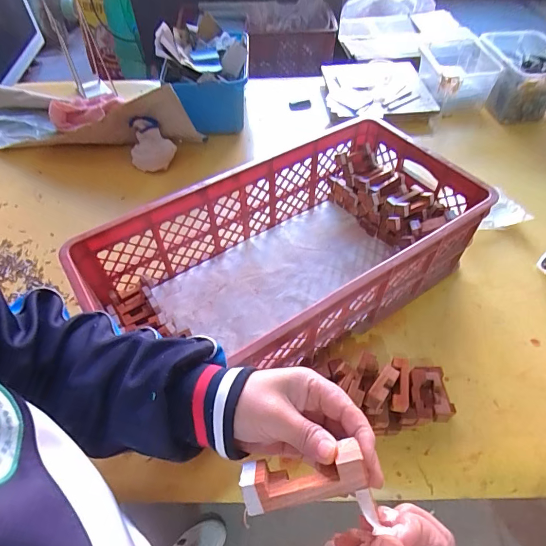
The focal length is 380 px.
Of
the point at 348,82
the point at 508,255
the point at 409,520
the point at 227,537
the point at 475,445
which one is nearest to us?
the point at 409,520

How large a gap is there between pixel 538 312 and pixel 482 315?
0.106 m

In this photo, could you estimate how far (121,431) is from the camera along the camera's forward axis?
11.03 inches

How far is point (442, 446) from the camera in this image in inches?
22.05

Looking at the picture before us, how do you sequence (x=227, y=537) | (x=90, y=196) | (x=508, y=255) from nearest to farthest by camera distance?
1. (x=508, y=255)
2. (x=90, y=196)
3. (x=227, y=537)

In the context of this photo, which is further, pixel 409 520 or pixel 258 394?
pixel 258 394

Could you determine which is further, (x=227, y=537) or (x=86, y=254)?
(x=227, y=537)

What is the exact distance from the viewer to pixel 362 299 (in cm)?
58.9

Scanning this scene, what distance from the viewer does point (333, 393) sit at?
26.6 centimetres

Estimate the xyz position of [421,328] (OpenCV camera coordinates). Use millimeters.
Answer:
(265, 100, 674)

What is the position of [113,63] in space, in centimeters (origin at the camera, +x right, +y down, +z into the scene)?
(-84.5, -110.8, 204.6)

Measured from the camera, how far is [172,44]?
105.7 cm

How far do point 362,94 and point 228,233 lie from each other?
0.690m

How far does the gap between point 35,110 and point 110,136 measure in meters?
0.315

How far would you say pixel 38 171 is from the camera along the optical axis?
967 mm

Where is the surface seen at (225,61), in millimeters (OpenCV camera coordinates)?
(-128, -561, 1027)

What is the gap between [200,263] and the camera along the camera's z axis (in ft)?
2.488

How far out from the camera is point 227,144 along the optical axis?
1.031 m

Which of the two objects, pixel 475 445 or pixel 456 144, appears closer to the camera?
pixel 475 445

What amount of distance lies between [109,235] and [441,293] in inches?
23.59

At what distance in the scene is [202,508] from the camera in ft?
3.557

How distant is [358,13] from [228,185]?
6.131 feet

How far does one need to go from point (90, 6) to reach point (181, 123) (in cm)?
155.4
